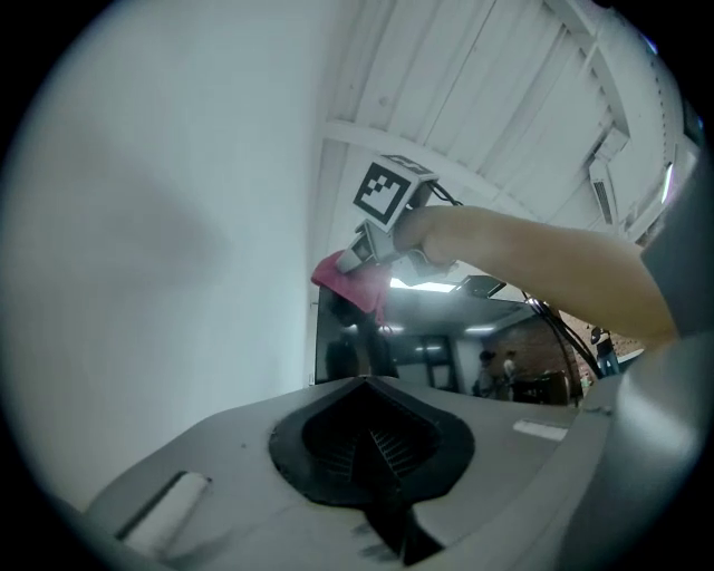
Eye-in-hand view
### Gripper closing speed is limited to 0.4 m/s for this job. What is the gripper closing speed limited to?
The gripper closing speed is limited to 0.4 m/s.

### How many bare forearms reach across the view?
One bare forearm reaches across the view.

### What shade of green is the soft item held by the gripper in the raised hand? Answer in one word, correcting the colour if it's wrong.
Pink

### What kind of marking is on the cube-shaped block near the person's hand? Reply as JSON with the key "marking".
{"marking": "black and white square pattern"}

### Would the point at x=438, y=276 be farther from the viewpoint than the spot at x=355, y=283?
No.

